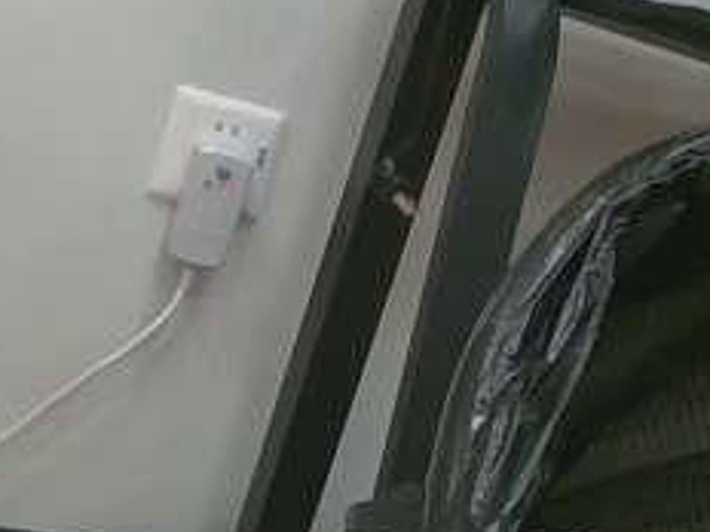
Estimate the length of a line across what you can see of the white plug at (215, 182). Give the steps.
Actual span: about 9.3 cm
Edge pixels: (195, 263), (226, 138)
Span in the image = sqrt((226 - 195)^2 + (263 - 138)^2) = 129 px
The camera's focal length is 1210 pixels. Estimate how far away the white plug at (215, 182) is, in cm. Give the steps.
Distance = focal length * actual span / span in the image = 1210 * 9.3 / 129 = 87.2 cm
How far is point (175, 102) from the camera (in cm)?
87.2
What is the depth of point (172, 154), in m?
0.878
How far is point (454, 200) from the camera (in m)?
0.660
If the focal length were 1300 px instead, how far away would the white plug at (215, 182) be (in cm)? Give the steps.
Distance = focal length * actual span / span in the image = 1300 * 9.3 / 129 = 93.7 cm
